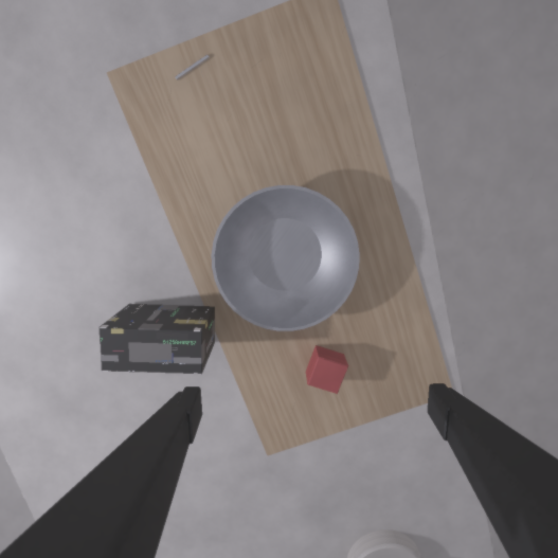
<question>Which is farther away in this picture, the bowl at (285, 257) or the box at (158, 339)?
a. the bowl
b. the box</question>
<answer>a</answer>
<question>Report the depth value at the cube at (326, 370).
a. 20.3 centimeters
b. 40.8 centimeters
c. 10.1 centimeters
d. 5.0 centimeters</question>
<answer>b</answer>
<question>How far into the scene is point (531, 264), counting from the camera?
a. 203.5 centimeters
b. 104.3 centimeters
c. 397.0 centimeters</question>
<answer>b</answer>
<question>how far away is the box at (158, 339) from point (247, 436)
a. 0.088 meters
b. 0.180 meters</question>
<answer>b</answer>
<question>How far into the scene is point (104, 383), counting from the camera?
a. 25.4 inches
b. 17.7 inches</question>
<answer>b</answer>
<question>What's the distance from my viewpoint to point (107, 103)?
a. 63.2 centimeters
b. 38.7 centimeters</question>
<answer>b</answer>
